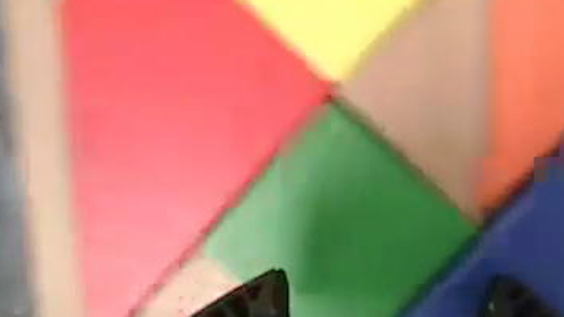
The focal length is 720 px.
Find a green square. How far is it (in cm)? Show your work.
Position in the image: (357, 229)
Edges: (265, 170), (409, 301)
Size in pixels = √((409 - 265)² + (301 - 170)²) = 195 px
Physical size ≈ 3.8 cm
Depth = focal length · physical size / size in pixels = 720 · 3.8 / 195 = 14.0 cm
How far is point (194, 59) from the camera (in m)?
0.135
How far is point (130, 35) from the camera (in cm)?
13.6
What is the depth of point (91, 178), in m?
0.143
